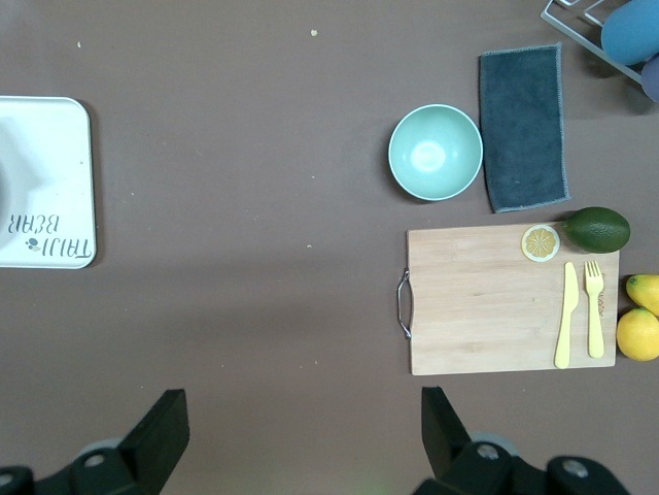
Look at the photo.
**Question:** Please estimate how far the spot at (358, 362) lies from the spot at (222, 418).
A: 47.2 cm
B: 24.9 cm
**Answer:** B

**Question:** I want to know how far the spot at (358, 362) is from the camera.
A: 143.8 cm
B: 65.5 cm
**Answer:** B

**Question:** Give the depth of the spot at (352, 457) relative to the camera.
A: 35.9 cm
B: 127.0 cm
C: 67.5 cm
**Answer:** C

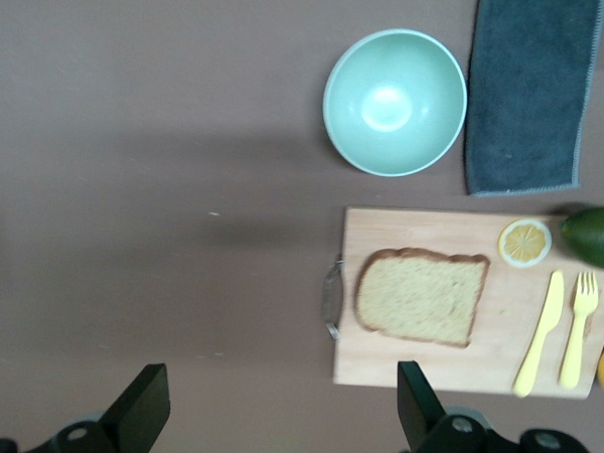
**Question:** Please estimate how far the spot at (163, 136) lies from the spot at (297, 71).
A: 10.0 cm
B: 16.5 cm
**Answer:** B

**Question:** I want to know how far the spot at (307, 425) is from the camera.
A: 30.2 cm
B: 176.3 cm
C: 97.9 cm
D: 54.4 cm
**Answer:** D

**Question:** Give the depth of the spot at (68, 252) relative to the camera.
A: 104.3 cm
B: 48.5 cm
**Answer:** B

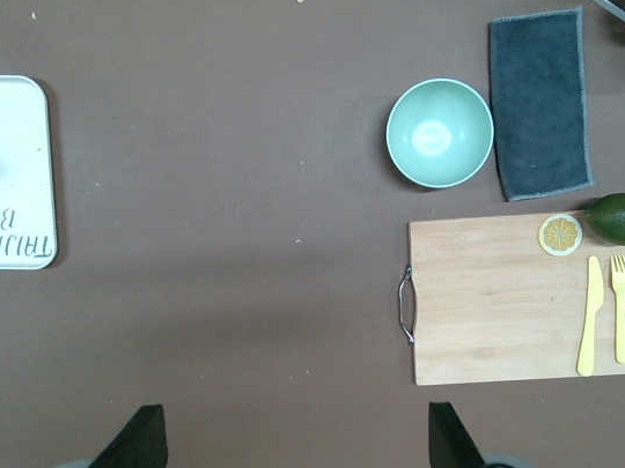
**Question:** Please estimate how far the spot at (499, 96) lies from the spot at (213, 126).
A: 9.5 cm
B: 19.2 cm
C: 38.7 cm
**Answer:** C

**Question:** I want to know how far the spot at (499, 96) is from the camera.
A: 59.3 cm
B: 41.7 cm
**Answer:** A

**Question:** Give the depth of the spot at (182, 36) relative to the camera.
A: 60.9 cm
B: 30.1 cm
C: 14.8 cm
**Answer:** A

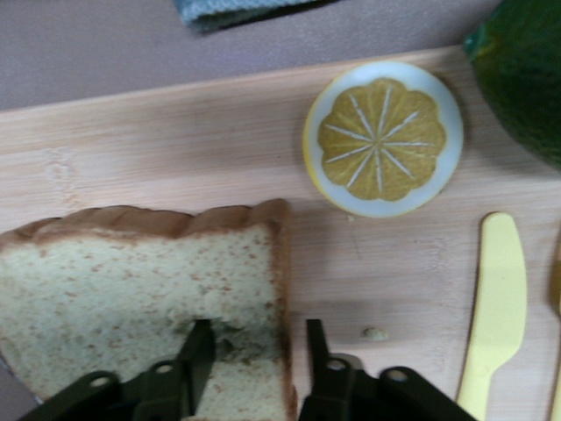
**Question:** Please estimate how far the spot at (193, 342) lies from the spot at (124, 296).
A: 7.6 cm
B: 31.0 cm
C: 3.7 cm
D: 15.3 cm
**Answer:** C

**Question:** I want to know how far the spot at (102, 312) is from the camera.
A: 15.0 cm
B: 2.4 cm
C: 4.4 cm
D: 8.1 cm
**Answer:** A

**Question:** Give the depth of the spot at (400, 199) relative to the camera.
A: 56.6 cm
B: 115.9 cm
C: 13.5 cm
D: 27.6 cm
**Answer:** C

